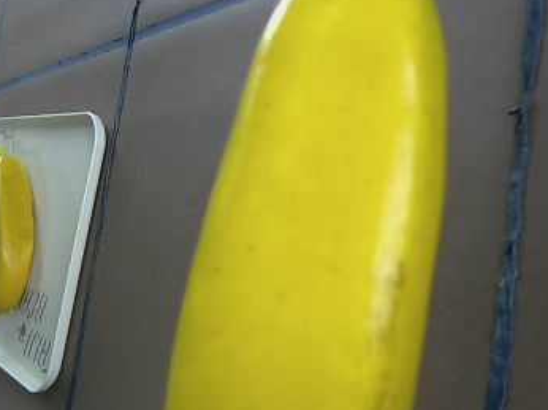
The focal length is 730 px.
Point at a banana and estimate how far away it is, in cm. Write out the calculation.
Pixel: (296, 361)
Edges: (200, 241), (432, 278)
Size in the image = sqrt((432 - 200)^2 + (278 - 241)^2) = 235 px
Actual size ≈ 3.8 cm
Distance = focal length * actual size / size in the image = 730 * 3.8 / 235 = 11.8 cm
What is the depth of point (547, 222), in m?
0.311
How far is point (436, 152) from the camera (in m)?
0.121
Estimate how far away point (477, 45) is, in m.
0.357
